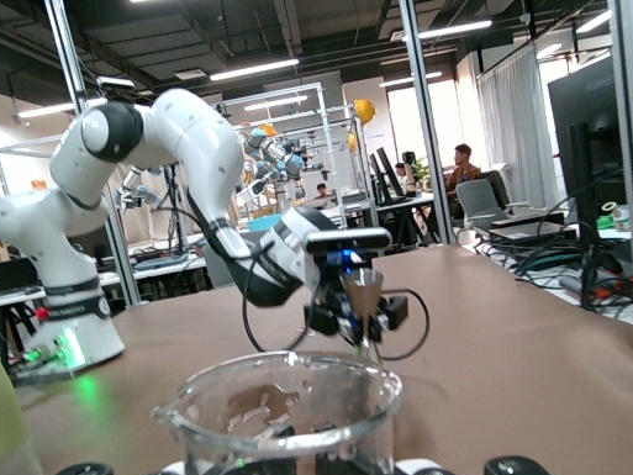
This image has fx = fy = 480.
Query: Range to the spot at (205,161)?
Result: ~30 in
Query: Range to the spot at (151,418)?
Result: ~29 in
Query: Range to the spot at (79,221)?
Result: ~41 in
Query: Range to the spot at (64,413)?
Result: ~32 in
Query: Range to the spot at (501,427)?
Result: ~20 in
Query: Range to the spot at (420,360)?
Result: ~29 in
